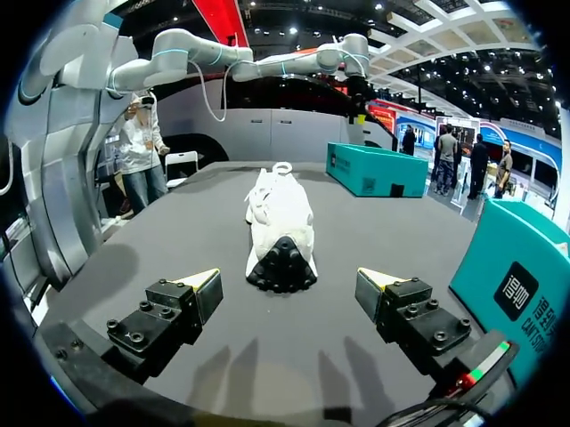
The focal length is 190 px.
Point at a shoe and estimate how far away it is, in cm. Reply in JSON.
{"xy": [280, 222], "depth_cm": 20.2}
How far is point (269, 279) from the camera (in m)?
0.210
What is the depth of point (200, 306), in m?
0.084
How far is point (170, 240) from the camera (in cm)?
29.3
